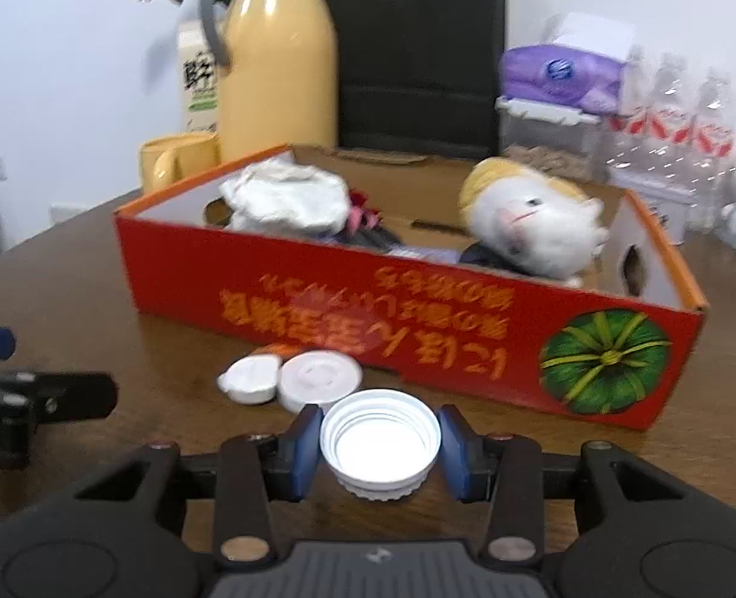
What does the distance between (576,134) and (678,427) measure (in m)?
0.34

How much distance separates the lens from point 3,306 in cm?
28.9

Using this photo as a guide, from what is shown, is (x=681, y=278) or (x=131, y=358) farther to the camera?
(x=131, y=358)

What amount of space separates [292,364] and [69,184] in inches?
45.66

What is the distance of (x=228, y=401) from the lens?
21.1 centimetres

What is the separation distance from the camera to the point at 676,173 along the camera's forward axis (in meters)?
0.46

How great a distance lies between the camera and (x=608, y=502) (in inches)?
2.51

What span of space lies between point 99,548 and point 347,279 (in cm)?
16.4

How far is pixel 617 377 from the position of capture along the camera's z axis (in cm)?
17.8

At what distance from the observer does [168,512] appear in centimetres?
7.0

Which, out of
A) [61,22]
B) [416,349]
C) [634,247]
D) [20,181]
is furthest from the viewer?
[20,181]

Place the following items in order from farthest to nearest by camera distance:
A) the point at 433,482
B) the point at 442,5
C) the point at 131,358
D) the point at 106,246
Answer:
the point at 442,5 → the point at 106,246 → the point at 131,358 → the point at 433,482

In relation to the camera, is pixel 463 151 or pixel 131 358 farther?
pixel 463 151

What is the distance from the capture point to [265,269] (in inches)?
8.64

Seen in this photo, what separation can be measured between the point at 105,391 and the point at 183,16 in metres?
0.81

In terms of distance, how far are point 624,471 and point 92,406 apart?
17.0 cm

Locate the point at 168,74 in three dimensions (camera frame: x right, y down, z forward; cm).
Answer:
(-39.0, -43.8, 74.9)

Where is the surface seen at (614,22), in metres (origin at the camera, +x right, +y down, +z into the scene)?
(0.289, -0.331, 0.407)

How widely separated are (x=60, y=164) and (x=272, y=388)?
119.8cm

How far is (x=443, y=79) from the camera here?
47.7cm

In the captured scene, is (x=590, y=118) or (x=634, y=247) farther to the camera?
(x=590, y=118)

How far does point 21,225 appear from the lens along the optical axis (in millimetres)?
1219

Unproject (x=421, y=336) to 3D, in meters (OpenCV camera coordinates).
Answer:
(0.024, 0.017, 0.206)
